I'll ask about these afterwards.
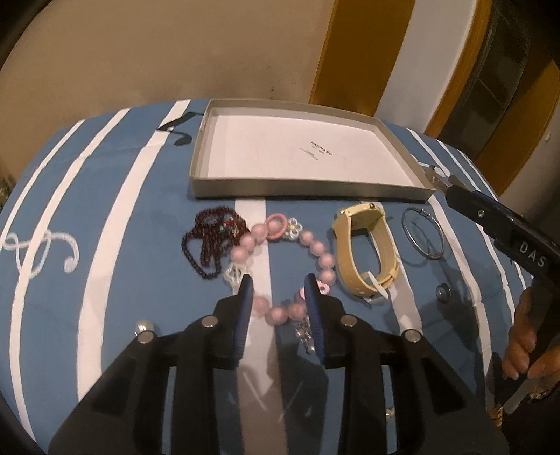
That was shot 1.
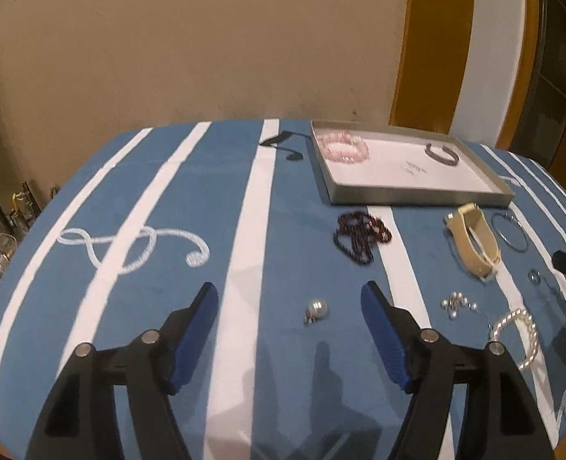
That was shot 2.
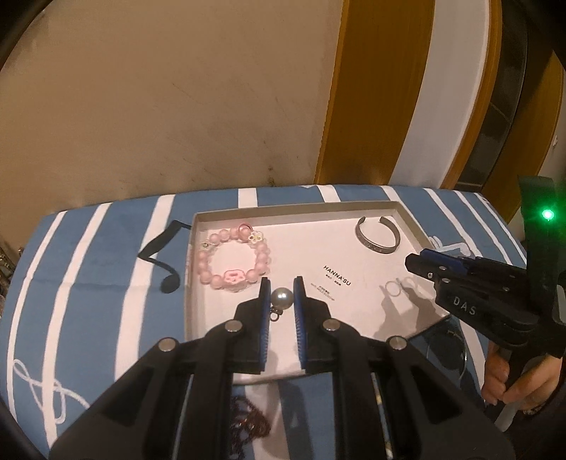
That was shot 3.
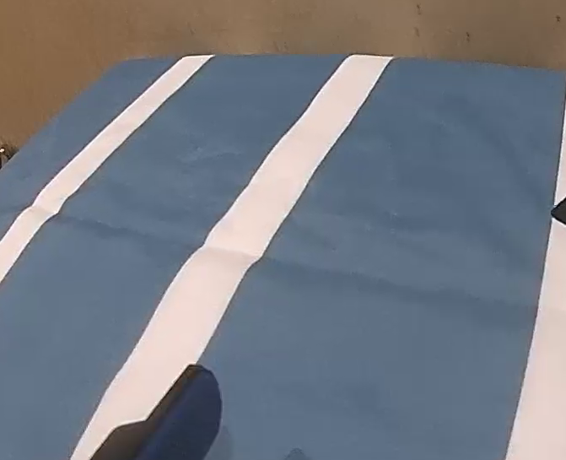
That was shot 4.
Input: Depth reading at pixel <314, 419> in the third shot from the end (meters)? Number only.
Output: 0.120
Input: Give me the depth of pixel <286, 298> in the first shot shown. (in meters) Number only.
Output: 0.153
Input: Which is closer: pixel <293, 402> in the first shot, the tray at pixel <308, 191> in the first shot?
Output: pixel <293, 402> in the first shot
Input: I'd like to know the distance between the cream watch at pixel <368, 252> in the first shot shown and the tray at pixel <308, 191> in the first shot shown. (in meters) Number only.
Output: 0.082
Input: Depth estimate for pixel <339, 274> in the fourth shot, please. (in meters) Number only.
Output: 0.185
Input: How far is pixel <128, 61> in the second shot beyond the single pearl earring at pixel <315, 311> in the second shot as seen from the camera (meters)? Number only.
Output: 0.207
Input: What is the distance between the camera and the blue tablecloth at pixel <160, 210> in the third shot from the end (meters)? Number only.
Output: 0.255
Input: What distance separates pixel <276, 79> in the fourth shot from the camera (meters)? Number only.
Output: 0.306
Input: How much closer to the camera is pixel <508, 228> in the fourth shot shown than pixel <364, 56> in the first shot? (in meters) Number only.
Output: 0.128
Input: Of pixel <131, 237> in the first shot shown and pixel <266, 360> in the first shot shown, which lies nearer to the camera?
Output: pixel <266, 360> in the first shot shown
